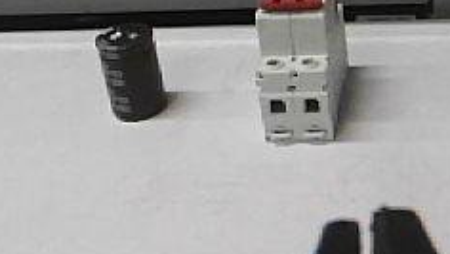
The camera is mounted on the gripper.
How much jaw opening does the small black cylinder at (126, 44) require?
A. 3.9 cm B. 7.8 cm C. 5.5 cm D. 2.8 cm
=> D
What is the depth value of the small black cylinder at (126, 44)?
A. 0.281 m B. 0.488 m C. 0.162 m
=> B
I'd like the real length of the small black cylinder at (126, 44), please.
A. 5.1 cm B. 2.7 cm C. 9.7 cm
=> A
